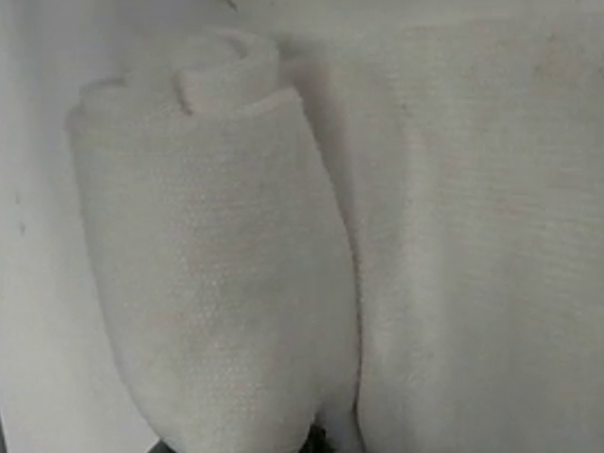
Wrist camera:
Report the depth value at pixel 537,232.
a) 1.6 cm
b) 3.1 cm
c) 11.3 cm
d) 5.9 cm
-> c
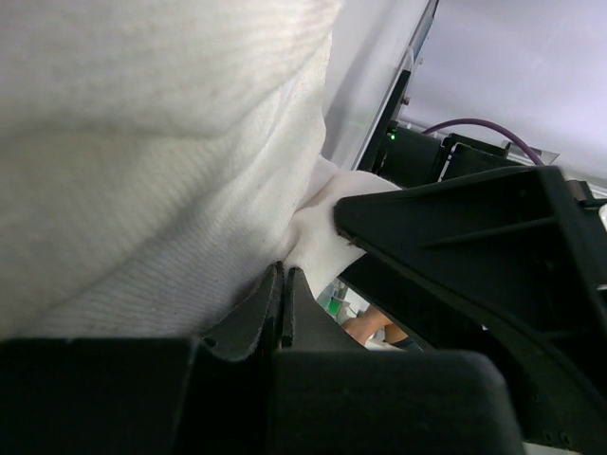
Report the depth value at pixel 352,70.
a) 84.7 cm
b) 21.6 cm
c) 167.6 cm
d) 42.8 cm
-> b
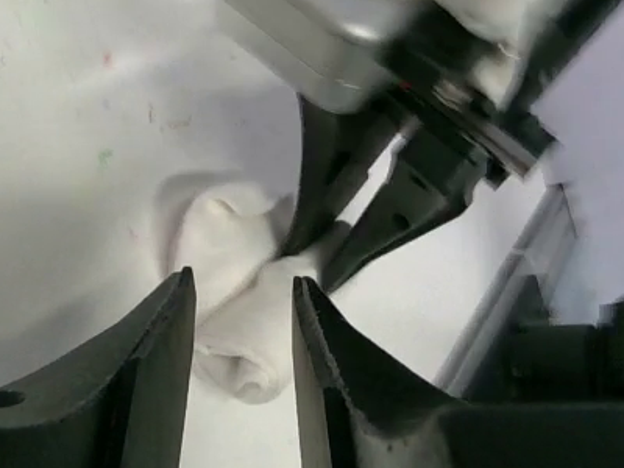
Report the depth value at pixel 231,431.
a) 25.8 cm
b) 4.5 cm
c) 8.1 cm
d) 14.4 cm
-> a
